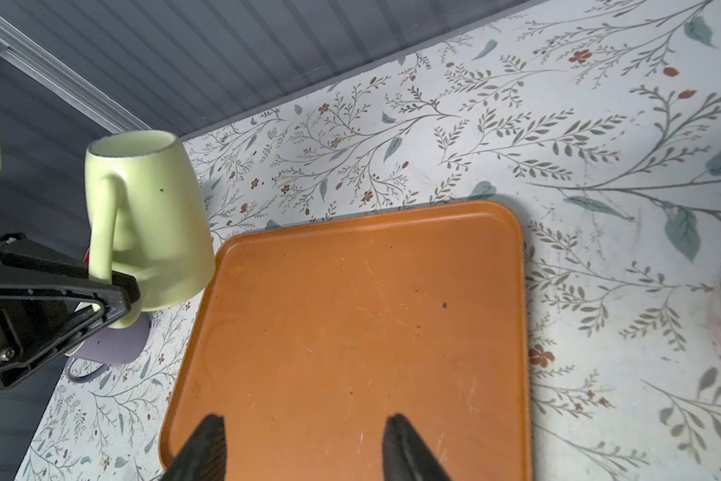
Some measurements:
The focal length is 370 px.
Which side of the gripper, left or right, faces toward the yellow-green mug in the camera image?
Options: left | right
left
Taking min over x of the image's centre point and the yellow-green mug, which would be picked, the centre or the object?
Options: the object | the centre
the object
